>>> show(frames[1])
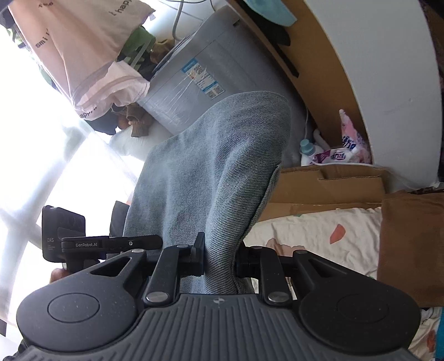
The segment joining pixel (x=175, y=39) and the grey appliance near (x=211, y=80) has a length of 60.2 cm.
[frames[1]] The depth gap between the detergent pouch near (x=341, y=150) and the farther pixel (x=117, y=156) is 51.2 cm.
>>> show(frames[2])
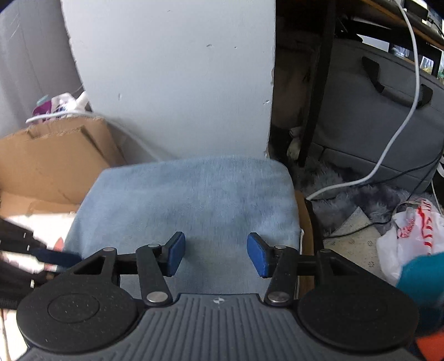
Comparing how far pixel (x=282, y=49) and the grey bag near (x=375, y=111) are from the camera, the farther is pixel (x=282, y=49).
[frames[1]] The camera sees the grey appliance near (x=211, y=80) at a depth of 61.0 cm.
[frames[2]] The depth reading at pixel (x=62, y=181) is 30.3 cm.
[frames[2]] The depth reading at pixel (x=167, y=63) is 19.2 cm.
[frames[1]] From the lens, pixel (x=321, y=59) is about 60.7 cm away.
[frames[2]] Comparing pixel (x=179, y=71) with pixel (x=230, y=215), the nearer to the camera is pixel (x=230, y=215).
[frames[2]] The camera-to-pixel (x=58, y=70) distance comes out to 43.4 cm.
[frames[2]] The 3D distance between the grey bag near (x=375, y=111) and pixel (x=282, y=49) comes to 28.6 cm.
